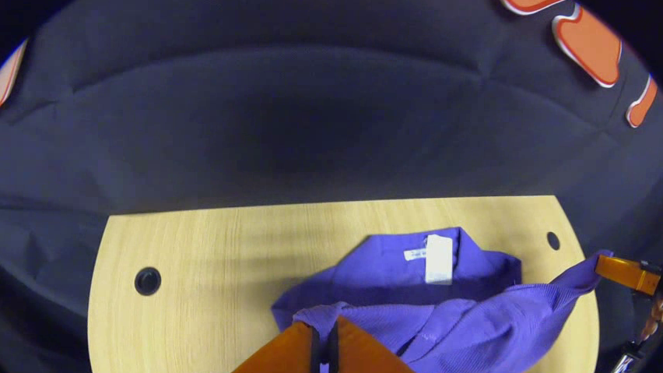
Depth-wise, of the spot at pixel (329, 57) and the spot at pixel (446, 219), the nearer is the spot at pixel (329, 57).
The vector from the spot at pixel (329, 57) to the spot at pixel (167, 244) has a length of 42 centimetres.
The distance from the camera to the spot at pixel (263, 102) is 21 centimetres.
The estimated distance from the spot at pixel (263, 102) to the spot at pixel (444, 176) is 30 centimetres.
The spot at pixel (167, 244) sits 36 centimetres from the camera.
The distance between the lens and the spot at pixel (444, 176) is 38 centimetres.
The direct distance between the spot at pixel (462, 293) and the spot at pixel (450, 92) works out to 34 centimetres.
